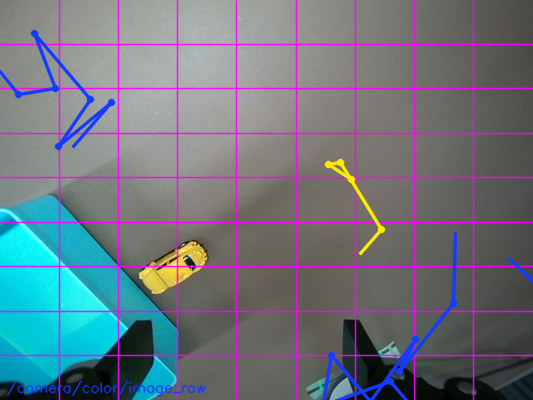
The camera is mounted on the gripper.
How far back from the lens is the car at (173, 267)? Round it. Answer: Approximately 47 cm
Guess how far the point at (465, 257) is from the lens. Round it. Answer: Approximately 58 cm
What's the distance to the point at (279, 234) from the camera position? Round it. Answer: Approximately 51 cm
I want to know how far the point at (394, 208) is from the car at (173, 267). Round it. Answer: Approximately 36 cm
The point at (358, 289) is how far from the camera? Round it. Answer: Approximately 57 cm
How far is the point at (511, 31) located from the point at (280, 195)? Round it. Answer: Approximately 41 cm
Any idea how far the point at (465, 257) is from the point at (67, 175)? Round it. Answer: Approximately 66 cm
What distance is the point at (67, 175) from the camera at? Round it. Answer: Approximately 44 cm
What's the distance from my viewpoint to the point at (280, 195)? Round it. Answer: Approximately 49 cm
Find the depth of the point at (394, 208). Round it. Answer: Approximately 53 cm
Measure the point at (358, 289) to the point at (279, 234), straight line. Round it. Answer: Approximately 18 cm
